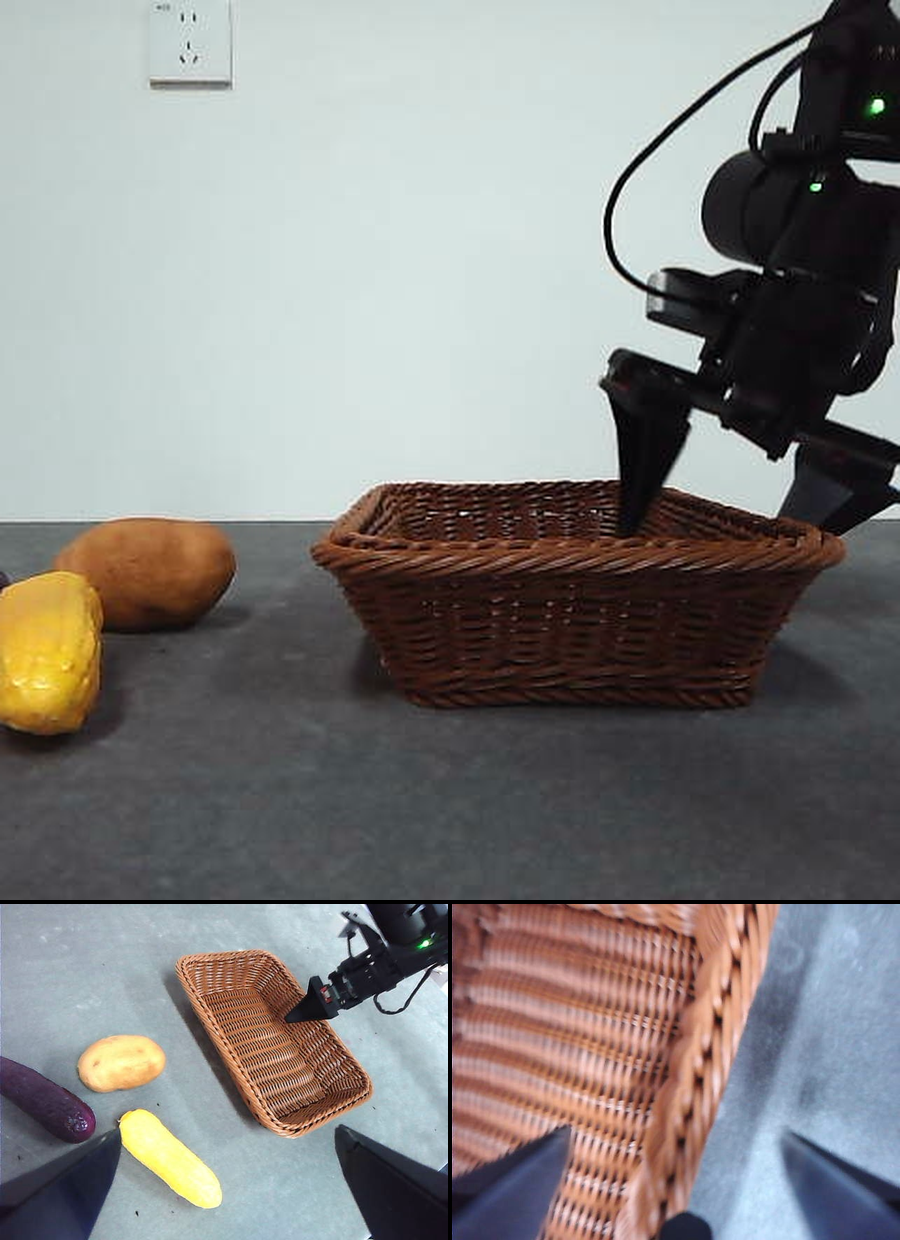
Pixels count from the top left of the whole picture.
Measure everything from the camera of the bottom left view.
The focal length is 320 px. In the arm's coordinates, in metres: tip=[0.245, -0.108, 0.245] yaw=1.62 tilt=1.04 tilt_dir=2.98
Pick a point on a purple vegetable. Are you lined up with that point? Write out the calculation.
Purple vegetable: pixel (46, 1102)
Where the gripper would land, going straight down: (151, 1238)
Gap right in the picture ≈ -0.121 m
Gap up in the picture ≈ 0.105 m
Picture right, in the arm's axes = (cos(yaw), sin(yaw)) = (cos(1.62), sin(1.62)) = (-0.049, 0.999)
Picture up, in the arm's axes = (-sin(yaw), cos(yaw)) = (-0.999, -0.049)
Move = gap right * picture right + gap up * picture up = -0.121 * (-0.049, 0.999) + 0.105 * (-0.999, -0.049) = (-0.099, -0.126) m
Target = tip + move = (0.245, -0.108) + (-0.099, -0.126) = (0.146, -0.234) m
Distance to move = sqrt((-0.099)^2 + (-0.126)^2) = 0.160 m
Lined up (within 0.02 m)? 0.160 >= 0.02, so no
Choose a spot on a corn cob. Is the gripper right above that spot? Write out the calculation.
Corn cob: pixel (169, 1157)
Where the gripper would land, going straight down: (151, 1238)
Gap right in the picture ≈ 0.003 m
Gap up in the picture ≈ 0.066 m
Picture right, in the arm's axes = (cos(yaw), sin(yaw)) = (cos(1.62), sin(1.62)) = (-0.049, 0.999)
Picture up, in the arm's axes = (-sin(yaw), cos(yaw)) = (-0.999, -0.049)
Move = gap right * picture right + gap up * picture up = 0.003 * (-0.049, 0.999) + 0.066 * (-0.999, -0.049) = (-0.066, 0.000) m
Target = tip + move = (0.245, -0.108) + (-0.066, 0.000) = (0.179, -0.108) m
Distance to move = sqrt((-0.066)^2 + 0.000^2) = 0.066 m
Lined up (within 0.02 m)? 0.066 >= 0.02, so no
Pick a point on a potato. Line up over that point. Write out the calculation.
Potato: pixel (122, 1064)
Where the gripper would land, going straight down: (151, 1238)
Gap right in the picture ≈ -0.062 m
Gap up in the picture ≈ 0.157 m
Picture right, in the arm's axes = (cos(yaw), sin(yaw)) = (cos(1.62), sin(1.62)) = (-0.049, 0.999)
Picture up, in the arm's axes = (-sin(yaw), cos(yaw)) = (-0.999, -0.049)
Move = gap right * picture right + gap up * picture up = -0.062 * (-0.049, 0.999) + 0.157 * (-0.999, -0.049) = (-0.154, -0.070) m
Target = tip + move = (0.245, -0.108) + (-0.154, -0.070) = (0.091, -0.178) m
Distance to move = sqrt((-0.154)^2 + (-0.070)^2) = 0.169 m
Already lined up (within 0.02 m)? 0.169 >= 0.02, so no
